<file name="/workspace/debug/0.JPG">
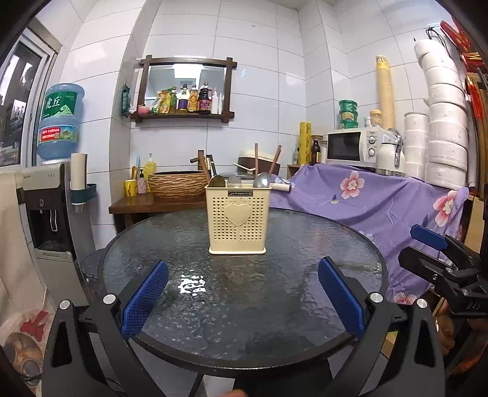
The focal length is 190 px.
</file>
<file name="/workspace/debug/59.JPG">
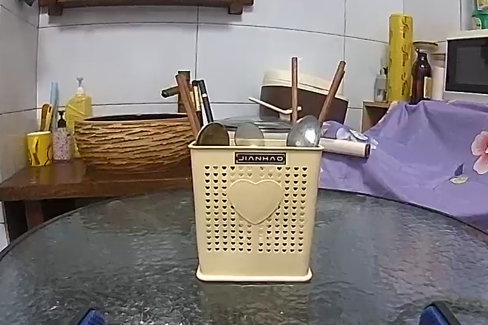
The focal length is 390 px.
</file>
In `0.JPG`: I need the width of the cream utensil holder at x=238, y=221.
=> About 13.2 cm
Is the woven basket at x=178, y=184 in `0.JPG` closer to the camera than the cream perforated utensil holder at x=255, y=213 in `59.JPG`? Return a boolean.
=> False
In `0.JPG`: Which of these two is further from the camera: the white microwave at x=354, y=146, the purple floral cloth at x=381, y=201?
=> The white microwave
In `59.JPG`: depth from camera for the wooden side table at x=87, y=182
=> About 92.2 cm
